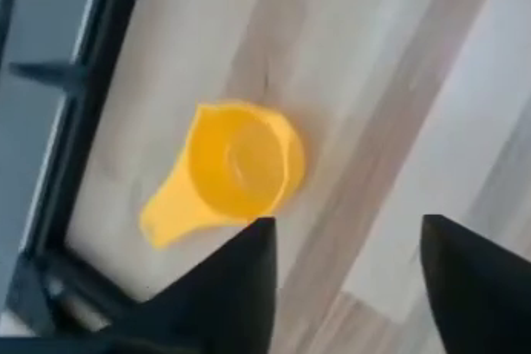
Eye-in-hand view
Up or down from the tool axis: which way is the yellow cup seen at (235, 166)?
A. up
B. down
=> B. down
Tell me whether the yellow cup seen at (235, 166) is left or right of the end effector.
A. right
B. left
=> B. left
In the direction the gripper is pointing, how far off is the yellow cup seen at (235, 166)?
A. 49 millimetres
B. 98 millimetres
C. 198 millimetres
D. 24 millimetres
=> C. 198 millimetres
